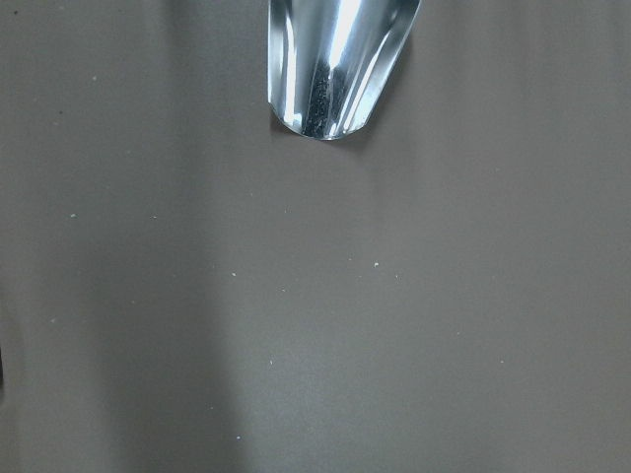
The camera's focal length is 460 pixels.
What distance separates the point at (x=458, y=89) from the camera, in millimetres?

331 millimetres

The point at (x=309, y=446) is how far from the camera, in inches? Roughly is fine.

13 inches

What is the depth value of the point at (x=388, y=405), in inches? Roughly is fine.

13 inches

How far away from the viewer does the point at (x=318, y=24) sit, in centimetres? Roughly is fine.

30 centimetres

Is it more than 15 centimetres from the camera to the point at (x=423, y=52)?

yes

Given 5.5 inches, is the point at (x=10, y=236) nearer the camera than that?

no

